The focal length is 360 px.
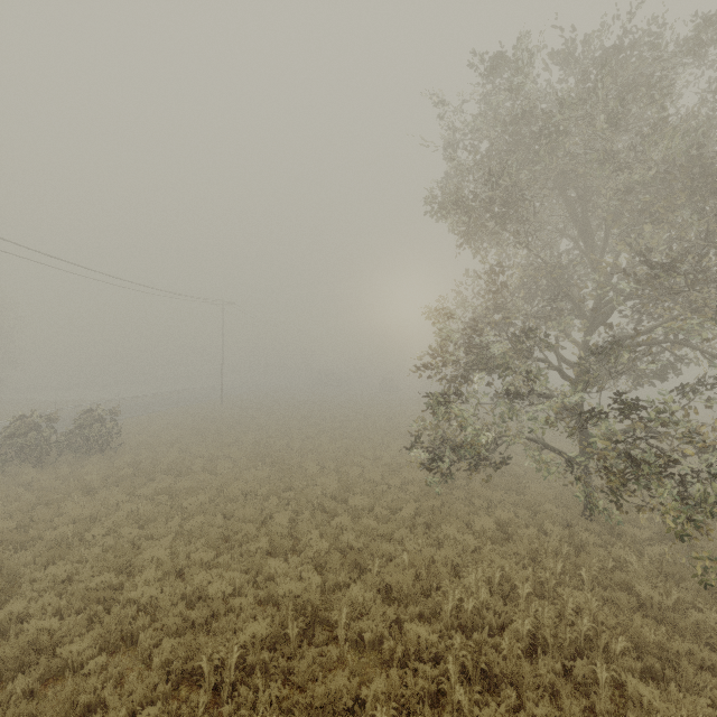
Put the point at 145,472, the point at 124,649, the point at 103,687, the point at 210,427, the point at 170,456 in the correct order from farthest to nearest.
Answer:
the point at 210,427, the point at 170,456, the point at 145,472, the point at 124,649, the point at 103,687

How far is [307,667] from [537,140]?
1357 centimetres

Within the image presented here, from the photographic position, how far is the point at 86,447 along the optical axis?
1995 cm

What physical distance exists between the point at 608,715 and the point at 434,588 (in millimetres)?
3413

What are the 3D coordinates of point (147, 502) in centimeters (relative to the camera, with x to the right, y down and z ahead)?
(-763, 520, 1296)

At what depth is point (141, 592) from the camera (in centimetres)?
786

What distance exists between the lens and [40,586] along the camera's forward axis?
8.19 meters

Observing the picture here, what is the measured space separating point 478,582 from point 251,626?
4847 millimetres

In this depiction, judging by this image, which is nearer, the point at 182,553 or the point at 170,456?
the point at 182,553

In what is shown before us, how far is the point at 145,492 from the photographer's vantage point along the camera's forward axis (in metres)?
13.9

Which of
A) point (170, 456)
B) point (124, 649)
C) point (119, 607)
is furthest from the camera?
point (170, 456)

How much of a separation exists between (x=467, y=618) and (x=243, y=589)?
488 centimetres

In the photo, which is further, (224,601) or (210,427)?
(210,427)

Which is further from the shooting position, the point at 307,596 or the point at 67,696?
the point at 307,596

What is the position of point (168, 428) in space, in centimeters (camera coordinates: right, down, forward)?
(-1431, 528, 2702)

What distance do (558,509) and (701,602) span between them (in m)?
4.95

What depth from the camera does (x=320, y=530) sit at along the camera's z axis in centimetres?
1109

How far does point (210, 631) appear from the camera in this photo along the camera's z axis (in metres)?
7.32

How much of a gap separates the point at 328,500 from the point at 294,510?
1.29 metres

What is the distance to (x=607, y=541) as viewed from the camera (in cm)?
1036

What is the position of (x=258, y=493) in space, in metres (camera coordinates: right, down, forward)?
(-3.80, 5.11, 13.58)

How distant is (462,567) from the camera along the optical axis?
914cm
